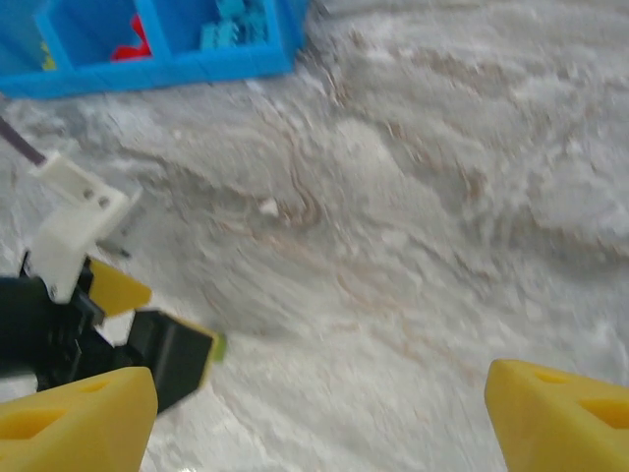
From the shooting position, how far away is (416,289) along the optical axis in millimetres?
327

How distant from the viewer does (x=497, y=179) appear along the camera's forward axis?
13.58 inches

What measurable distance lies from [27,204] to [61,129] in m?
0.122

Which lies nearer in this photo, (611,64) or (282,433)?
(282,433)

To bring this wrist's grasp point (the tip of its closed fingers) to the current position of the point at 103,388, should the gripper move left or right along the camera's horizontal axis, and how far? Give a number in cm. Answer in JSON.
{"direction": "left", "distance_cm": 4.4}

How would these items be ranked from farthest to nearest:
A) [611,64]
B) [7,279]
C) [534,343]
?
[611,64] > [534,343] > [7,279]

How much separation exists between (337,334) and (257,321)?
3.02 inches

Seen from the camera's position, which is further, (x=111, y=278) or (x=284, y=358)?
(x=284, y=358)

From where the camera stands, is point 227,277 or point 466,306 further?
point 227,277

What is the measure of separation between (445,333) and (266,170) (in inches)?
9.67

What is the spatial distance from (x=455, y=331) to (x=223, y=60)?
0.376 metres

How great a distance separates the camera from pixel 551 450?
2.74 inches

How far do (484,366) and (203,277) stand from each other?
0.267 m

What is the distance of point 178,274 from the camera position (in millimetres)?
399

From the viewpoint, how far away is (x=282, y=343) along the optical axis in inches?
13.40

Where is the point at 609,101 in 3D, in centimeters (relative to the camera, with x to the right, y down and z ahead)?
(26.6, -12.2, 34.4)

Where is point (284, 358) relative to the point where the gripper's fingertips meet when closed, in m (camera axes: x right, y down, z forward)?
(-0.028, 0.071, 0.241)

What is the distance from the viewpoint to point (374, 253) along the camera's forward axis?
0.350 meters

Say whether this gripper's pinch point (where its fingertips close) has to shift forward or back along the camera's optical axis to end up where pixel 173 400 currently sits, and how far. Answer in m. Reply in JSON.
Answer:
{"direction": "forward", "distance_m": 0.132}

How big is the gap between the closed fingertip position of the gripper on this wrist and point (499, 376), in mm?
42

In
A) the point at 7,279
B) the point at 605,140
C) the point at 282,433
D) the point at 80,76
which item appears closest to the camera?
the point at 7,279

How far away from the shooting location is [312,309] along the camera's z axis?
13.61 inches

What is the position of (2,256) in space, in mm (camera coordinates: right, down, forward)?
(-399, 25, 483)

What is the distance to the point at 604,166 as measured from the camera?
0.323 m

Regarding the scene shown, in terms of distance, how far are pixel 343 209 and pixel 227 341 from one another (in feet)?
0.544

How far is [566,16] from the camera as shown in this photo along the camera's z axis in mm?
392

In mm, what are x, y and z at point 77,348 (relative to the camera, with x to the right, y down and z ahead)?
(-125, 59, 200)
